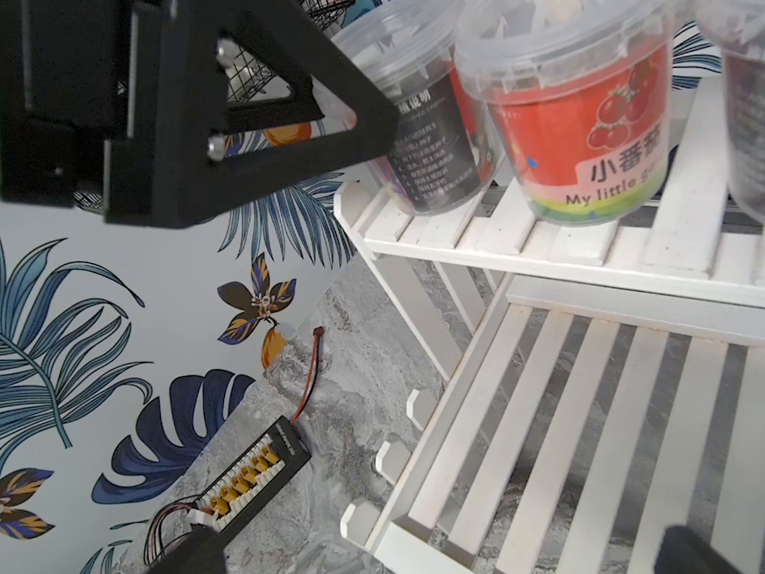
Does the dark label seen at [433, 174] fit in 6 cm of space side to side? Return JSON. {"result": true}
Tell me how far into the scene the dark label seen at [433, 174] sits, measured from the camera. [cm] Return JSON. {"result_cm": 18.9}
